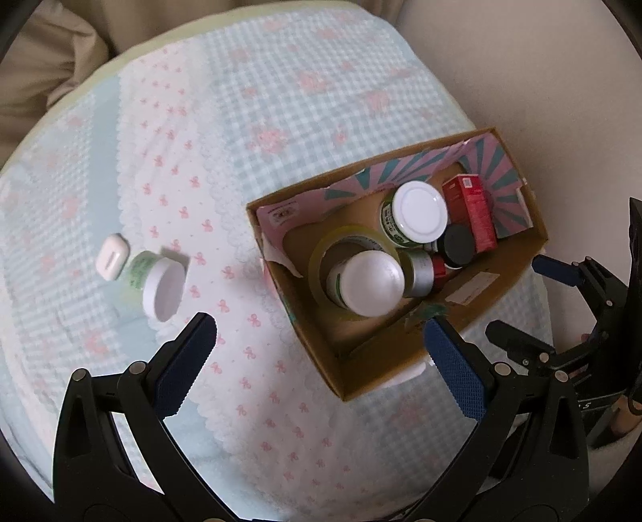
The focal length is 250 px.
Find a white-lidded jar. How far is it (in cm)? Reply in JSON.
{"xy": [366, 283], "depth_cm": 16.3}
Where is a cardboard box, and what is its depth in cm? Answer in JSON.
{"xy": [355, 355], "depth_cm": 22.9}
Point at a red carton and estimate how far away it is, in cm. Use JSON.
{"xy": [464, 196], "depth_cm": 26.1}
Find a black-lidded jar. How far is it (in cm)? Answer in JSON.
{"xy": [456, 245], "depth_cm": 24.7}
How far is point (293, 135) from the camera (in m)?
0.29
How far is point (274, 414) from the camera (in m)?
0.23
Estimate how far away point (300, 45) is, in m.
0.32
